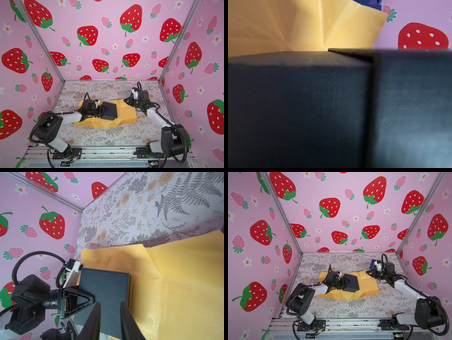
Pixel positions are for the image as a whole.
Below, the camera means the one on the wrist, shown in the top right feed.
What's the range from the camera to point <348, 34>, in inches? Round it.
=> 10 in
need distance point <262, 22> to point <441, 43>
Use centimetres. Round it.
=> 67 cm
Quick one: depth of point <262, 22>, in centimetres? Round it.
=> 12 cm
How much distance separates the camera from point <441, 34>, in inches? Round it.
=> 24 in
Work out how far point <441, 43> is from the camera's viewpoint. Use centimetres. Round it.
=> 61 cm
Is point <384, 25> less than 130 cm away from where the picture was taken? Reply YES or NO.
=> YES
